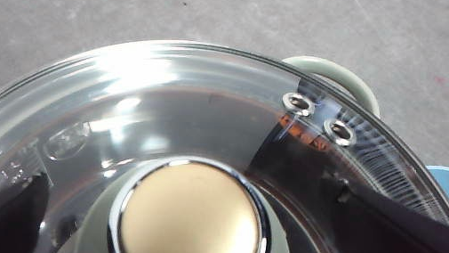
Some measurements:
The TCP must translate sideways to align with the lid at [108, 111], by 4.1 cm to the left.
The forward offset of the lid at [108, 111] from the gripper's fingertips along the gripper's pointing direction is 8.5 cm.
